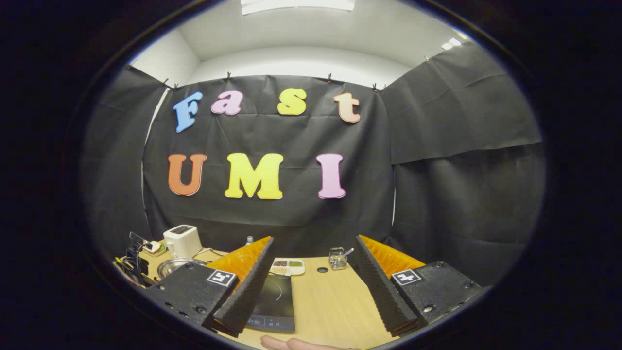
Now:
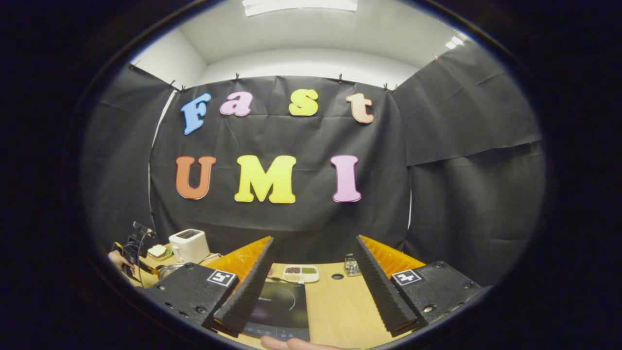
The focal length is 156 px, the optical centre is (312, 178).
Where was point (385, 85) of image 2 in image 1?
[373, 85]
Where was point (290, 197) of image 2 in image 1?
[277, 193]
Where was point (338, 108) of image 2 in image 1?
[326, 107]
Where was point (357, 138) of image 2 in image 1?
[343, 137]
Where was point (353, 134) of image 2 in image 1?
[339, 133]
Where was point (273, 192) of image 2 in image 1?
[261, 189]
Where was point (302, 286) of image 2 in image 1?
[288, 278]
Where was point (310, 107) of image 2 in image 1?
[298, 106]
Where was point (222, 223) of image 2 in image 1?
[213, 218]
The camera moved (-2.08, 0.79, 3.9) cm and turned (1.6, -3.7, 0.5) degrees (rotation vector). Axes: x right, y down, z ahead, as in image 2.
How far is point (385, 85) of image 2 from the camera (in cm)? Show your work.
Match in image 1: (373, 85)
Lens distortion: too large to triangulate
Depth ≈ 98.4 cm
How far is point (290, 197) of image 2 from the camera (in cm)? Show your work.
Match in image 1: (277, 193)
Lens distortion: small
With the camera's turn undone = (277, 193) rotated by (-1.6, 3.7, -0.5) degrees = (288, 197)
Parallax in x = 288 − 290 = -2 px, too small to triangulate
Depth ≈ 81.8 cm
